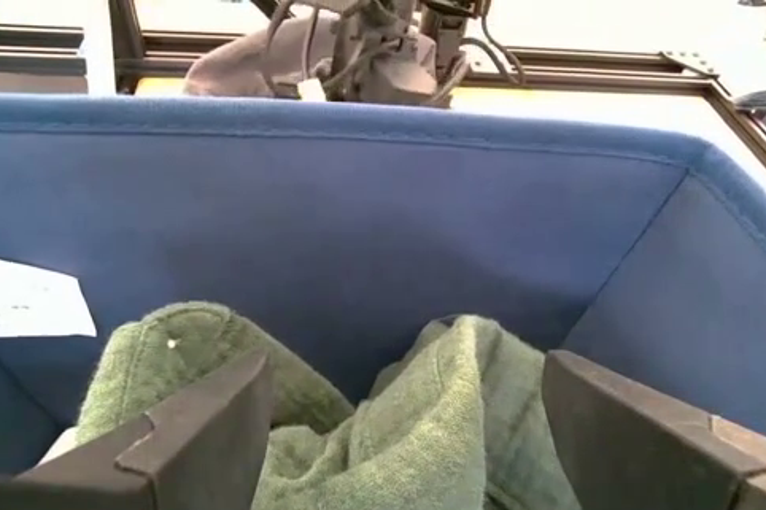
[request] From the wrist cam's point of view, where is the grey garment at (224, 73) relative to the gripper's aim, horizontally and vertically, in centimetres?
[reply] Shift 12 cm left and 7 cm up.
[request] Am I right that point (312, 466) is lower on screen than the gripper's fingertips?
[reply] Yes.
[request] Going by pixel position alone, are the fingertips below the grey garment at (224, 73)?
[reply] Yes.
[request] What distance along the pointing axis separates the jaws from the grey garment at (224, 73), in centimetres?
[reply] Roughly 34 cm.
